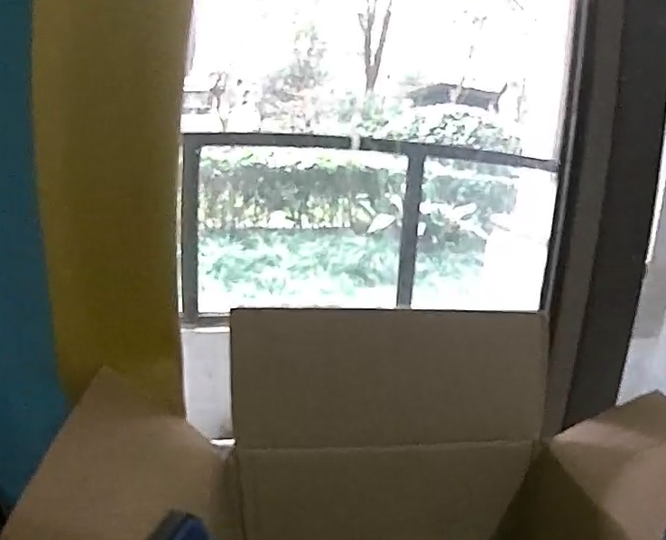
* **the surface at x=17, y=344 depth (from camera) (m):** 0.28
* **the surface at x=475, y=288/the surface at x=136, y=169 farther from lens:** surface at x=475, y=288
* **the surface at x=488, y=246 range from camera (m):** 1.99
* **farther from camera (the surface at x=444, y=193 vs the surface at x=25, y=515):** surface at x=444, y=193
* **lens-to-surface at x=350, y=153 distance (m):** 1.82
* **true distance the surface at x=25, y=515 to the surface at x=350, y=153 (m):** 1.69
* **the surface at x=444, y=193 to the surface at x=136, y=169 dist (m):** 1.66
